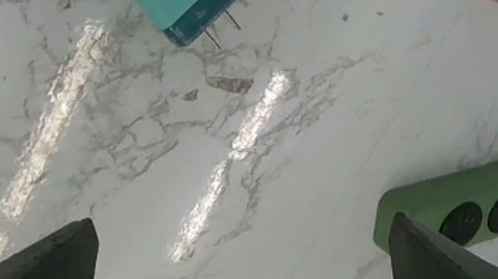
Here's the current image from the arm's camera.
If you stood where the camera is, facing the same way, which way, right or left, would you turn your head to look straight at the green power strip?
Answer:
right
Which half of the photo could you skip when looking for the green power strip, left or right?
Answer:
left
